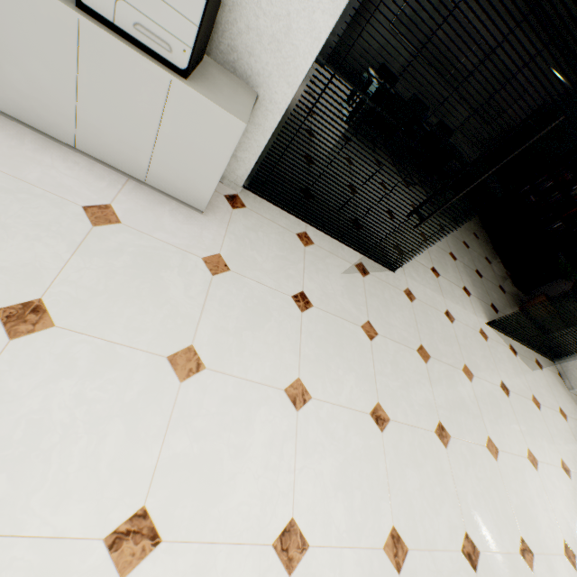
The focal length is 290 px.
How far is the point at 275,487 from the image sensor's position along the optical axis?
5.06 feet

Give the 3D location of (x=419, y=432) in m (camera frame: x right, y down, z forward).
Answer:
(1.07, 1.17, 2.35)

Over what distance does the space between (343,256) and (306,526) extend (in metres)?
2.26

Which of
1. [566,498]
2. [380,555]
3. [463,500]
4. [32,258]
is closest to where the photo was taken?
[32,258]

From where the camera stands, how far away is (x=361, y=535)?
5.45 feet

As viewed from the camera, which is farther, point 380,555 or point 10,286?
point 380,555

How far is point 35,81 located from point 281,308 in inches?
76.8

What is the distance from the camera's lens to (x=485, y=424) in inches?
115

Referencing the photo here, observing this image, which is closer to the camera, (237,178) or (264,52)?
(264,52)

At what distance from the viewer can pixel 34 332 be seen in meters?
1.31

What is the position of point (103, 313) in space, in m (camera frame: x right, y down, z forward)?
(-0.97, 0.13, 1.51)

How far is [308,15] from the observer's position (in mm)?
1670

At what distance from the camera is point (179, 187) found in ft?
6.68

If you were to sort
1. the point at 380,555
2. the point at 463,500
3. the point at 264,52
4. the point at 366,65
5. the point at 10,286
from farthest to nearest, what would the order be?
the point at 366,65 → the point at 463,500 → the point at 264,52 → the point at 380,555 → the point at 10,286

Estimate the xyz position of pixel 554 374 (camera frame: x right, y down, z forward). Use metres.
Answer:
(4.37, 1.41, 4.73)

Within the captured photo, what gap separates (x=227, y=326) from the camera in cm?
187

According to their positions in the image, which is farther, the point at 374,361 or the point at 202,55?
the point at 374,361

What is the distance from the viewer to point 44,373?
49.6 inches

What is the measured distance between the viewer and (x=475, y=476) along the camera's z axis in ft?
8.02

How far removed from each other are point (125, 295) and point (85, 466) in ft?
2.69

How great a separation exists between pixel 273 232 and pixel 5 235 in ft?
5.74

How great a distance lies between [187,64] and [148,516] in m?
2.14

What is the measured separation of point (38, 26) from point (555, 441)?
19.4ft
